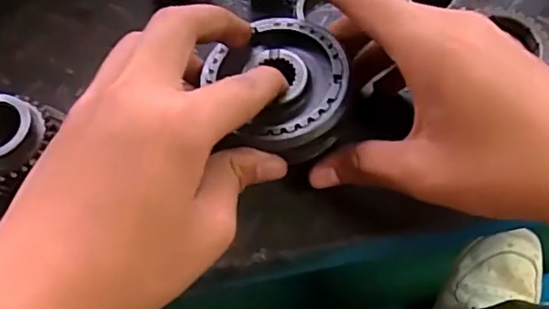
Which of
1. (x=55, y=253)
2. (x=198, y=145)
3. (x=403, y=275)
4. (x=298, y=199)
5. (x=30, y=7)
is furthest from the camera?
(x=403, y=275)

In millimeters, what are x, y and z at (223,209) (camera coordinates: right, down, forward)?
(-22, 24, 248)

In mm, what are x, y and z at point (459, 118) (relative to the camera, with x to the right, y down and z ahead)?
(79, -15, 242)

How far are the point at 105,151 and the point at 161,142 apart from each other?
2.1 cm

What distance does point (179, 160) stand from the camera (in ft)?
0.718

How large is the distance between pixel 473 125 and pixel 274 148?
0.303 feet

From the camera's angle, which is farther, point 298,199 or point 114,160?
point 298,199

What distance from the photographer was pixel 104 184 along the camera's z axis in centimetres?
20.9

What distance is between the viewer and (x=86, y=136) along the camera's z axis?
221 mm

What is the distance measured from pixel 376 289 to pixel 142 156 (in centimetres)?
73.7

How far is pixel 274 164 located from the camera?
0.280 metres

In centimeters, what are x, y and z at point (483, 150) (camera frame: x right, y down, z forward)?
(8.9, -0.2, 24.1)

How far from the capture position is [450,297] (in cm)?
65.8

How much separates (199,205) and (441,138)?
0.109 meters

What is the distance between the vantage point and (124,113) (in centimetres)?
21.8

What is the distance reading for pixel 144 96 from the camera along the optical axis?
22.0cm

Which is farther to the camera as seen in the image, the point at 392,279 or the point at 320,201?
the point at 392,279

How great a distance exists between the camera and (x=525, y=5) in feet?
1.246

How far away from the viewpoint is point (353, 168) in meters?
0.288

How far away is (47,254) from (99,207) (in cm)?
2.4

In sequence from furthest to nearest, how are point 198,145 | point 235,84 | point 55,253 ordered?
point 235,84, point 198,145, point 55,253

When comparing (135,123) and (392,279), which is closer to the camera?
(135,123)

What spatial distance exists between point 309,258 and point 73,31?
0.217m
